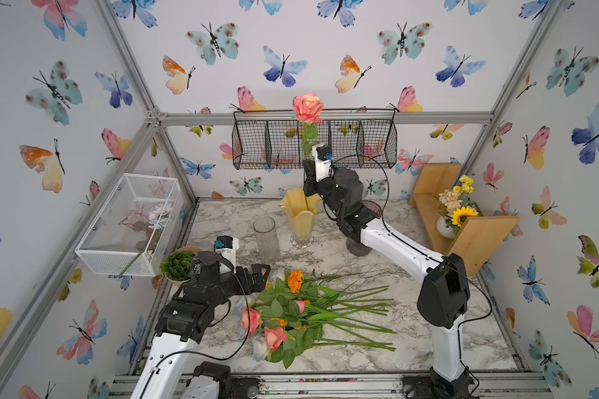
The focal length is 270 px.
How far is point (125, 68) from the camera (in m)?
0.81
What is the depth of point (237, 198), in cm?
126.3
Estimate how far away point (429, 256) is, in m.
0.54
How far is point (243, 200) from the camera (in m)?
1.25
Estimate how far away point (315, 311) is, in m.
0.85
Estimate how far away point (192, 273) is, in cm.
52.8
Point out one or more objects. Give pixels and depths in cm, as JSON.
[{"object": "orange marigold flower", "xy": [295, 278], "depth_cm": 88.0}, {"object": "sunflower bouquet in white vase", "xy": [455, 212], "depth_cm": 83.8}, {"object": "clear glass vase", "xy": [264, 226], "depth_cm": 95.5}, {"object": "pink rose", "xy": [251, 317], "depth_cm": 76.6}]
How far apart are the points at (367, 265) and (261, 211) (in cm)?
51.1
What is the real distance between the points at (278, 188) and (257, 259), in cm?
35.5
